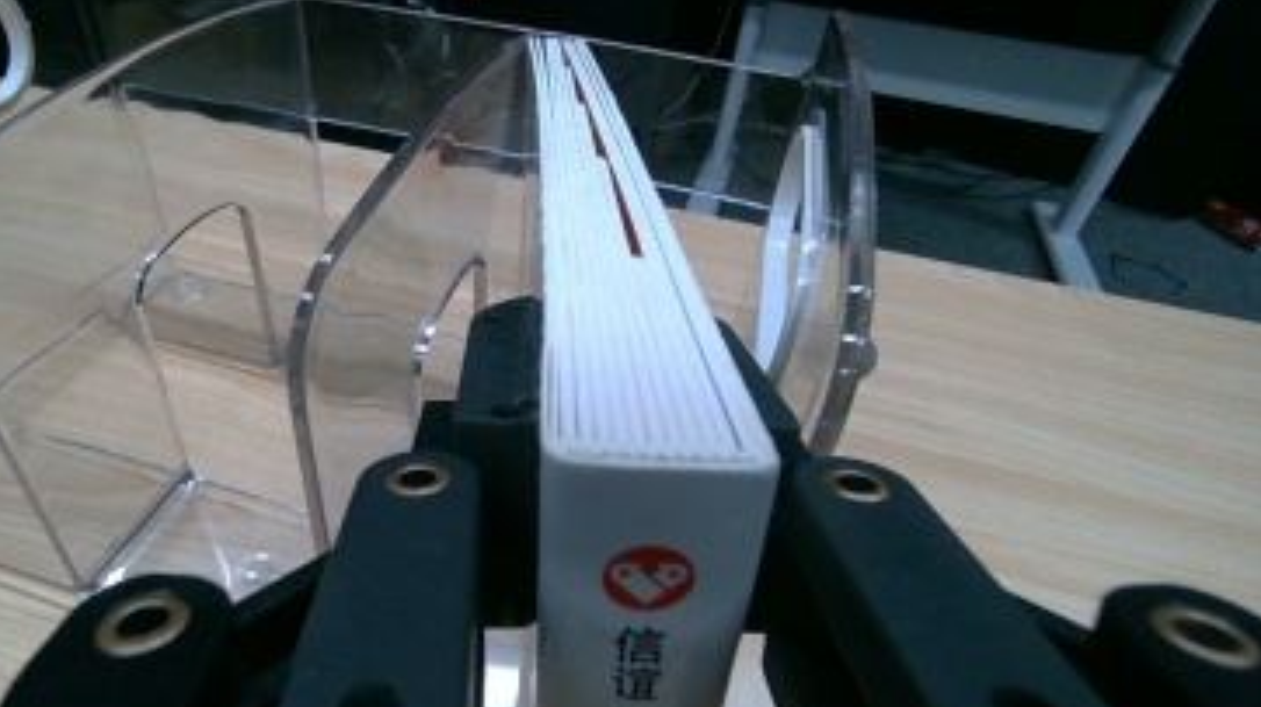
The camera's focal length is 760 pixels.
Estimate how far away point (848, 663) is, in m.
0.060
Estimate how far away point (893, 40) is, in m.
1.475
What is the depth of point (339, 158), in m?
0.412
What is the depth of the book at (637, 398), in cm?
6.8
